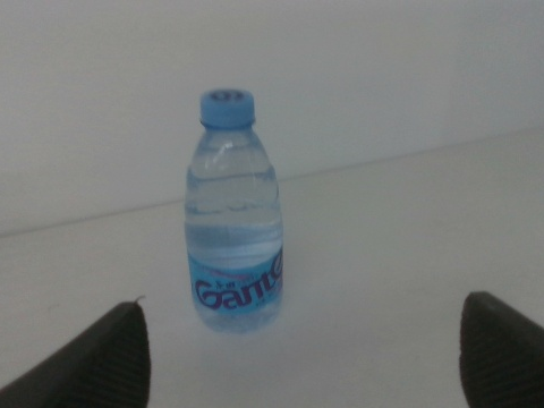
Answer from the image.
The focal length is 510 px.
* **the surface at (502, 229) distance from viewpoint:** 0.460 metres
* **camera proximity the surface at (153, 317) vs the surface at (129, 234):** the surface at (153, 317)
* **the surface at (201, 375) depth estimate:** 0.328 metres
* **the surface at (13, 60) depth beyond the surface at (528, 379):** 0.319 metres
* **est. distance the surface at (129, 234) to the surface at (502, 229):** 0.338 metres
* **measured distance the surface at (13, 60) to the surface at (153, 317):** 0.227 metres
